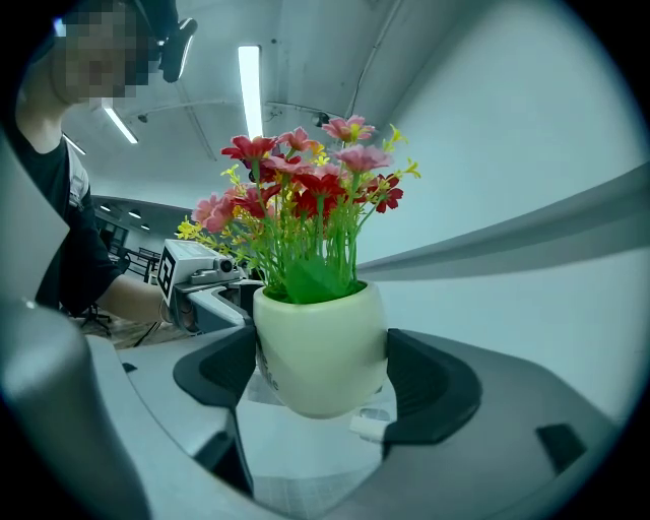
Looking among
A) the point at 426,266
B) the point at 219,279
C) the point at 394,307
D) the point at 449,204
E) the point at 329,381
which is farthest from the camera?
the point at 394,307

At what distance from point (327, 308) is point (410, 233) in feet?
3.15

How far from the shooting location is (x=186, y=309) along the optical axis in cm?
14.1

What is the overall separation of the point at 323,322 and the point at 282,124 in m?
2.62

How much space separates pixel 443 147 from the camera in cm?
60.9

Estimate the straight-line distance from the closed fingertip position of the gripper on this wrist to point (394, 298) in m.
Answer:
1.17

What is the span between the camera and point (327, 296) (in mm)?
81

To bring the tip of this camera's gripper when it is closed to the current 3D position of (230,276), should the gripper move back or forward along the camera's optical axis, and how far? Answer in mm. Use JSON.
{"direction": "forward", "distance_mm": 105}

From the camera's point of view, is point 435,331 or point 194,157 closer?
point 435,331

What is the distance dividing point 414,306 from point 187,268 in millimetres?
1091

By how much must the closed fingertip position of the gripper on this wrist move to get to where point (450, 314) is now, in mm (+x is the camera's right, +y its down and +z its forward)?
(658, 236, 502)

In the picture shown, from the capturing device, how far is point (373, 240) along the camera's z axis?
1.31 meters

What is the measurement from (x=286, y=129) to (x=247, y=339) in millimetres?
2655

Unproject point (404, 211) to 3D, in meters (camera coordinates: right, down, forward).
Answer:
(0.565, -0.304, 0.935)

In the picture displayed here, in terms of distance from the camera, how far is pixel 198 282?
0.541ft

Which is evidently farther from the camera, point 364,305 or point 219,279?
point 219,279

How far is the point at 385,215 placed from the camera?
1.18 meters

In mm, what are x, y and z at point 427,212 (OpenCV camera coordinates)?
(585, -243, 729)

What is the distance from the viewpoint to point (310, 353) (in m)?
0.07

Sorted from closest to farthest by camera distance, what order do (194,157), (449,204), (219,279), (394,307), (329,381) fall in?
(329,381), (219,279), (449,204), (394,307), (194,157)

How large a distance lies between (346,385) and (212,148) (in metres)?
3.96

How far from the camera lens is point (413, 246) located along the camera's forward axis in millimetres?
802

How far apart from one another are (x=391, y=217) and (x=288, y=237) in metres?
1.17

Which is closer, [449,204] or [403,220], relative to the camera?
[449,204]

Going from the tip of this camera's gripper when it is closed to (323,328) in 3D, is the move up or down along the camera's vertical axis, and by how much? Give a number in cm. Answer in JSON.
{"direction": "up", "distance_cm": 2.0}

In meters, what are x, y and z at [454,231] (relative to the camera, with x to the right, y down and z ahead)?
(0.588, -0.114, 0.544)

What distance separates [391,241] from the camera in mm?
1038
